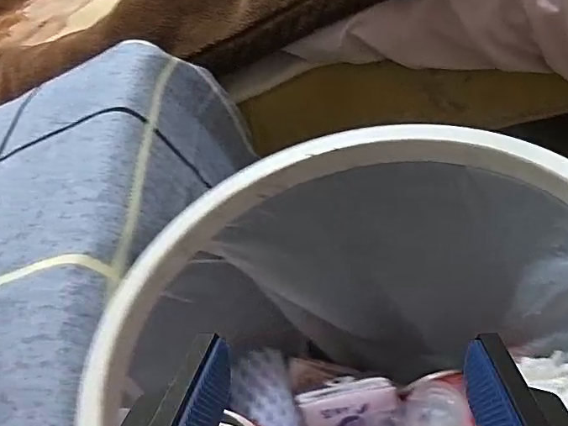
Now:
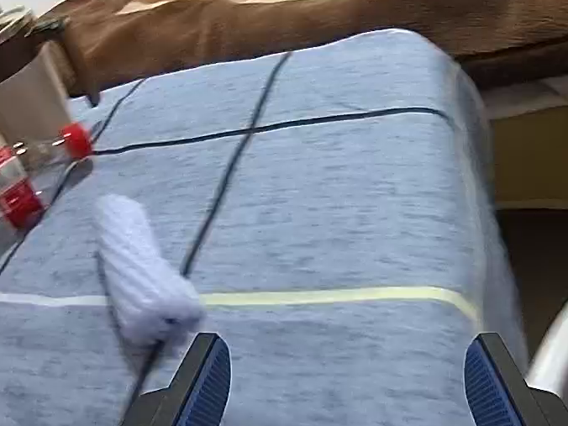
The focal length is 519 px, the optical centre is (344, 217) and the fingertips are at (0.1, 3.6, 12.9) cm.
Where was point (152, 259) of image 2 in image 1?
out of view
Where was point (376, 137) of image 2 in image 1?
[69, 143]
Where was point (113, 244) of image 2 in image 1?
out of view
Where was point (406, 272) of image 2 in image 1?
[54, 247]
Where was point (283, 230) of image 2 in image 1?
out of view
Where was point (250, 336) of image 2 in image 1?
out of view
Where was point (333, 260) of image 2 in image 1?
[14, 250]
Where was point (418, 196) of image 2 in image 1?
[80, 184]
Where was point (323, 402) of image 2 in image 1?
out of view
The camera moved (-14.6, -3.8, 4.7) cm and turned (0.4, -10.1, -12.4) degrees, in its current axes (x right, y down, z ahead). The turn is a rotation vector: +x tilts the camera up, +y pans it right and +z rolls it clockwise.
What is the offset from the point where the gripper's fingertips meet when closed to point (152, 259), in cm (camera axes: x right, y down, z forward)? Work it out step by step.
In image 1: out of view, so can't triangulate
Estimated depth ≈ 25.0 cm
Right of the camera ≈ -9.7 cm
Down from the camera ≈ 2.1 cm
Offset = (right, down, depth) - fingertips = (-9.7, 2.1, 25.0) - (0.1, 3.6, 12.9) = (-9.8, -1.5, 12.1) cm
If I closed now, would that point be between the fingertips? no
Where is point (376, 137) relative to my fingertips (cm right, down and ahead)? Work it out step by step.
In image 1: (69, 143)
Lens distortion: too large to triangulate
Estimated depth ≈ 32.9 cm
Right of the camera = (x - centre x) × depth / focal length = (376 - 344) × 32.9 / 519 = 2.0 cm
Down from the camera = (y - centre y) × depth / focal length = (137 - 217) × 32.9 / 519 = -5.1 cm
Offset = (right, down, depth) - fingertips = (2.0, -5.1, 32.9) - (0.1, 3.6, 12.9) = (1.9, -8.7, 20.0) cm
If I closed now, would that point be between the fingertips? no
